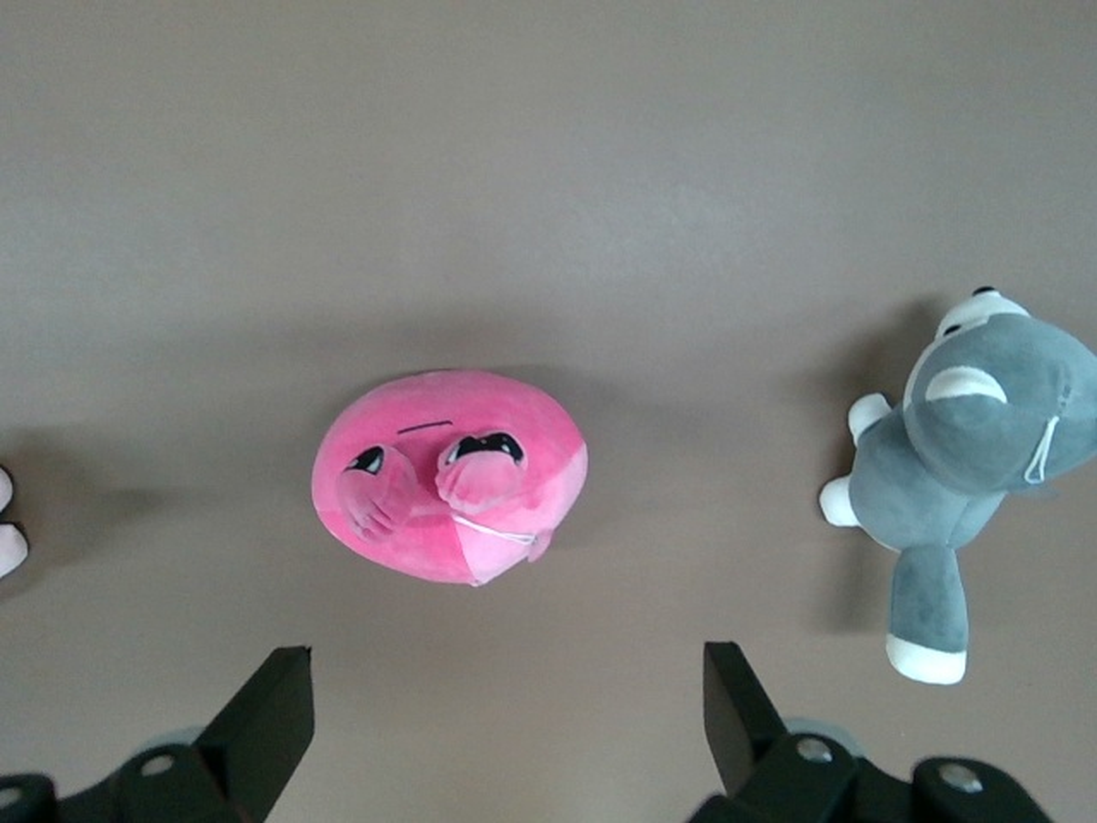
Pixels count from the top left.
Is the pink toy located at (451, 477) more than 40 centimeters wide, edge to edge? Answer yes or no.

No

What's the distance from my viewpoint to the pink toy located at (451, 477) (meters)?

0.356 meters

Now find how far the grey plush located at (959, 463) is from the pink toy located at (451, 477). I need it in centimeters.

32.1 centimeters

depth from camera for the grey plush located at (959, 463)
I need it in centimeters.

42.1 centimeters

